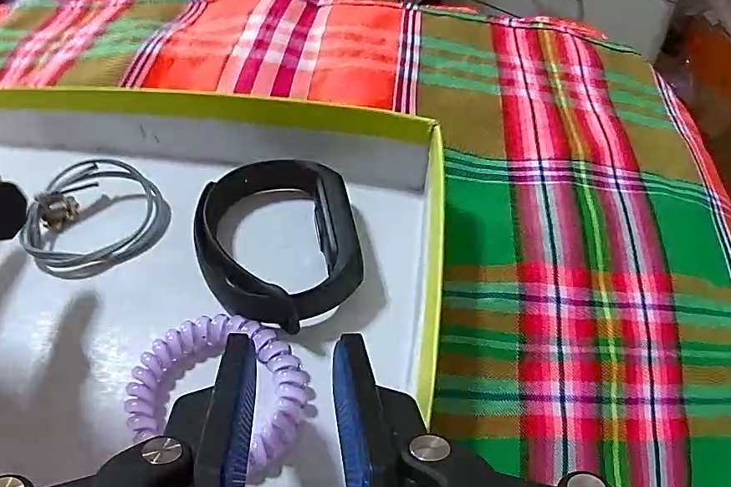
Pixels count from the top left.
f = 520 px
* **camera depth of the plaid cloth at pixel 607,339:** 15.2 cm
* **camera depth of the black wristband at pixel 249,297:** 15.5 cm
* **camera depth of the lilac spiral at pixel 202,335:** 15.7 cm
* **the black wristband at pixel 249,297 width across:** 5.1 cm
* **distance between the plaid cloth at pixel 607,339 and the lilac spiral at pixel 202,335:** 13.8 cm
